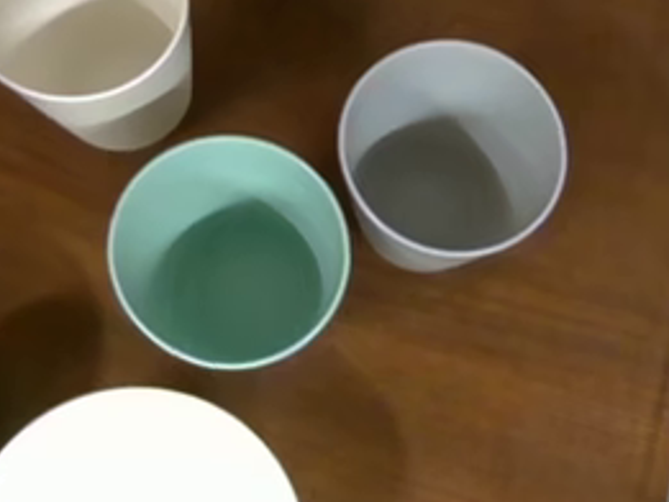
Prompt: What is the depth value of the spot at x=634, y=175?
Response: 36.9 cm.

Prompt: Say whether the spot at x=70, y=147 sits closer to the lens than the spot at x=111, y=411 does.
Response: Nope.

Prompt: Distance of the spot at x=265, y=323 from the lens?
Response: 34.7 cm.

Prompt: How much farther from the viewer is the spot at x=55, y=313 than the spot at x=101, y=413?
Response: 4.9 cm.

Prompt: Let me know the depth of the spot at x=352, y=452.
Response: 34.1 cm.

